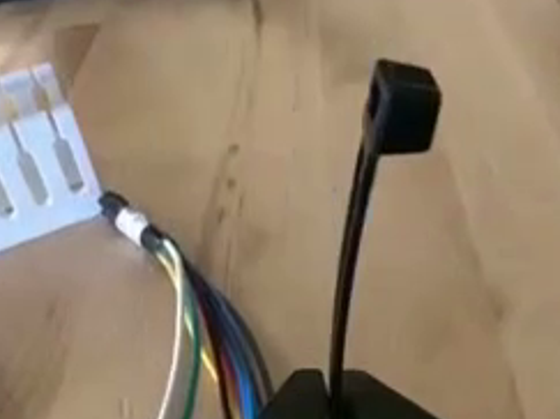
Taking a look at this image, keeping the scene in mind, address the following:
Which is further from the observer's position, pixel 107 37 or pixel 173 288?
pixel 107 37

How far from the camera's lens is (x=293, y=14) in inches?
17.20

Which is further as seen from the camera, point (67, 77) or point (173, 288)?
point (67, 77)

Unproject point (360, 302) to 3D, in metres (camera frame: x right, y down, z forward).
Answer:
(0.026, 0.030, 0.238)

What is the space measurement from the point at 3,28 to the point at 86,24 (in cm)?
6.2

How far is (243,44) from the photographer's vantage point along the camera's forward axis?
0.414 metres

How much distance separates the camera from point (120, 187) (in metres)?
0.315

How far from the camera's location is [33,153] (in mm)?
274

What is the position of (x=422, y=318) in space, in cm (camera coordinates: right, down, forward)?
(4.4, 3.4, 22.9)

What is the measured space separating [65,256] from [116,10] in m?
0.253

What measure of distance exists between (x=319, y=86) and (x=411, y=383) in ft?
0.621

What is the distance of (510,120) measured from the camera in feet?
1.029

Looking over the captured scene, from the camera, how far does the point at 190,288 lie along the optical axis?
0.247m

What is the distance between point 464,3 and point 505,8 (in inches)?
0.93

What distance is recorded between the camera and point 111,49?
0.435m

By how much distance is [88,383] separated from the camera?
0.226 m

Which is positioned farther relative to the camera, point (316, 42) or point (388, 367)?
point (316, 42)
